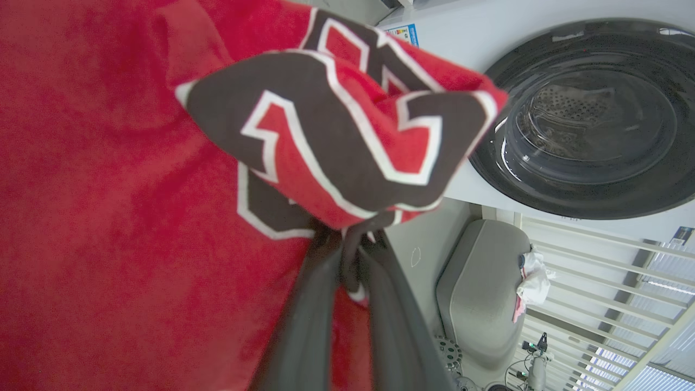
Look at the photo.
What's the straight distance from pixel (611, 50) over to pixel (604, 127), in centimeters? About 16.6cm apart.
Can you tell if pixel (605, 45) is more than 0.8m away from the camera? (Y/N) N
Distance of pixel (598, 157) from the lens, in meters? I'd say 0.516m.
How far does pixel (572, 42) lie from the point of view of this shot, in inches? I'd estimate 15.1in.
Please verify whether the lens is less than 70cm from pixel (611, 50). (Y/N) Y
